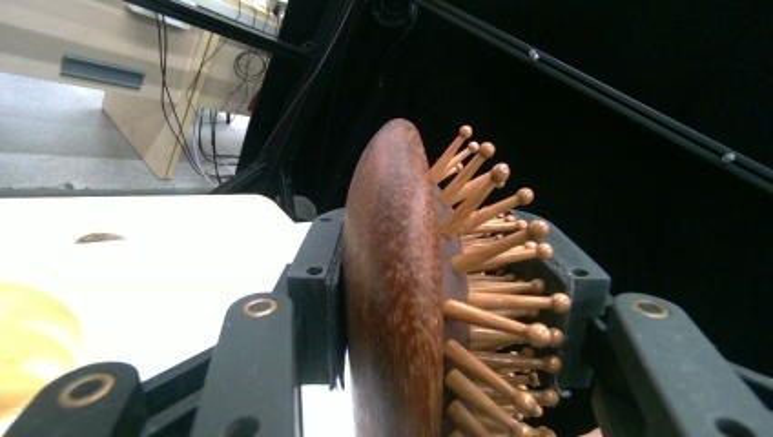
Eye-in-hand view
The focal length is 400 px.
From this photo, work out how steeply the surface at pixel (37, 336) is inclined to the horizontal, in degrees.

12 degrees

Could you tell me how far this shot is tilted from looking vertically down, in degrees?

69 degrees

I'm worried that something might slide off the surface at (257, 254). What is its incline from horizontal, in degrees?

0 degrees

